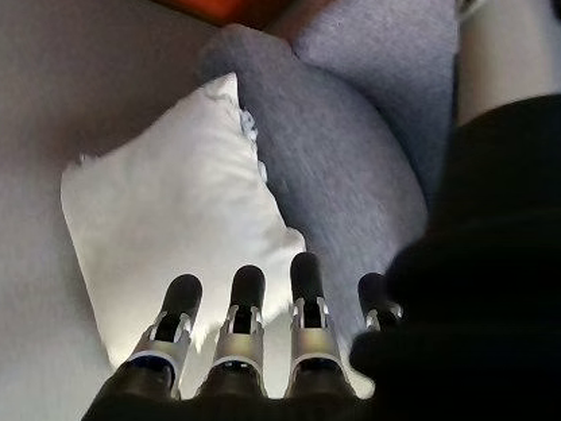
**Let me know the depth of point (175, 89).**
1139 mm

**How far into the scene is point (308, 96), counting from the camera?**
825 mm

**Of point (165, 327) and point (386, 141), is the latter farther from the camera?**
Yes

